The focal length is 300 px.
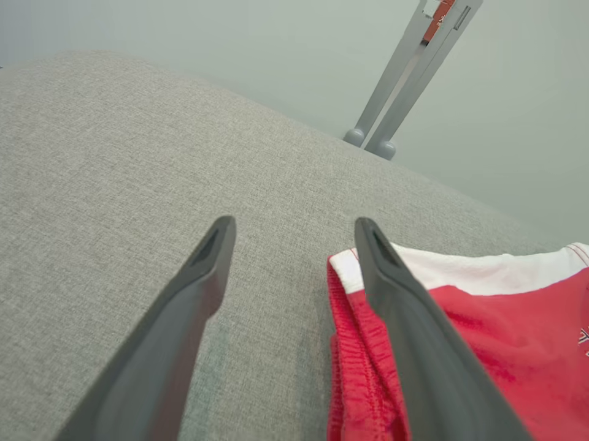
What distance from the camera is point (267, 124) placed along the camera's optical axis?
31.5 cm

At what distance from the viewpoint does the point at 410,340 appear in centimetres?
6.8

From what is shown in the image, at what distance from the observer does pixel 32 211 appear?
0.593ft

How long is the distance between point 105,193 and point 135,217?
0.103 feet

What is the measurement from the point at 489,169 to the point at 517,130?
94mm

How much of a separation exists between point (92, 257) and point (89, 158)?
0.09 m

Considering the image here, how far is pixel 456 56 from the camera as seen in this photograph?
0.48 m

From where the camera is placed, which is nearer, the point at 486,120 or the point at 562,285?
the point at 562,285

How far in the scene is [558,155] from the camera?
0.55m

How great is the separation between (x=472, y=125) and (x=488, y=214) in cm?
29.6

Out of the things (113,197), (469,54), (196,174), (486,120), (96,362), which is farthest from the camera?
(486,120)

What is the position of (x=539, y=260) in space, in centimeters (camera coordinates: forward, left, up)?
(27.4, -22.5, -3.7)

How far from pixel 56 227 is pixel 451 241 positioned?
0.31 m

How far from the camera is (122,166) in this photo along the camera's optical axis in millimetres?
220

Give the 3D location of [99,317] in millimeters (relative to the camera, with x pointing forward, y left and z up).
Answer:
(156, 104, -52)

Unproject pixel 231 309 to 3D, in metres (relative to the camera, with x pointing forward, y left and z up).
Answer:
(0.178, 0.037, -0.053)

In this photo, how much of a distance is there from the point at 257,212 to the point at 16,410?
0.555 feet

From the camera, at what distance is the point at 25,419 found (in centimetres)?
12.4

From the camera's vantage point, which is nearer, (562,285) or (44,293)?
(44,293)

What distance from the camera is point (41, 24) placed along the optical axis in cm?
59.2

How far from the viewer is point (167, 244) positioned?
191 mm

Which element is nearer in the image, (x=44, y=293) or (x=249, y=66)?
(x=44, y=293)

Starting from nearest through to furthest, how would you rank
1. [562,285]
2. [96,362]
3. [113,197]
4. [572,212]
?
[96,362] < [113,197] < [562,285] < [572,212]
